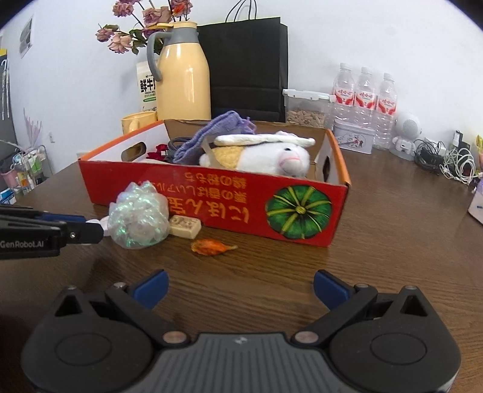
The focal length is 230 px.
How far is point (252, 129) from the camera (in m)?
0.25
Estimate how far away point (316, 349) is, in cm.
5.1
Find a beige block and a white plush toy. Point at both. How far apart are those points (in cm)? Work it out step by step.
Beige block: pixel (185, 226), depth ≈ 22.5 cm
White plush toy: pixel (271, 157), depth ≈ 21.9 cm
Difference across the image ≈ 11.2 cm
Depth difference = 22.5 - 21.9 = 0.6 cm
Distance = √(difference across the image² + depth difference²) = √(11.2² + 0.6²) = 11.2 cm
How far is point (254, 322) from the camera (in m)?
0.15
